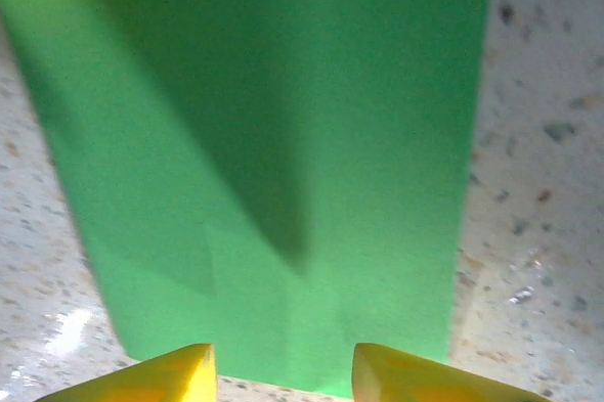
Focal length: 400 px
The forward distance from the fingertips along the gripper's axis to the thin bright green paper sheet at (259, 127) is 0.013 m.
In the plane perpendicular to the gripper's axis, the tool must move to align with the thin bright green paper sheet by 0.005 m to the left and 0.052 m up.
